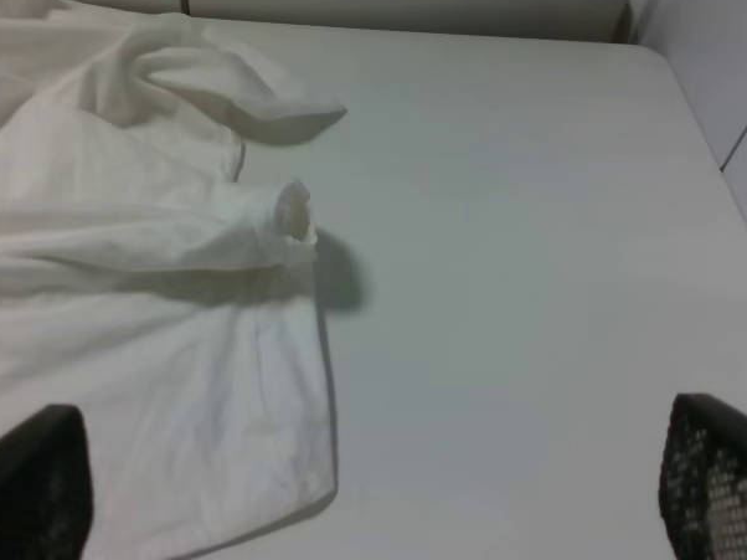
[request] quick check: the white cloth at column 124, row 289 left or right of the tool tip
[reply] Left, no doubt.
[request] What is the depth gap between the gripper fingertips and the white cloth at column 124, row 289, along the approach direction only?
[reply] Roughly 306 millimeters.
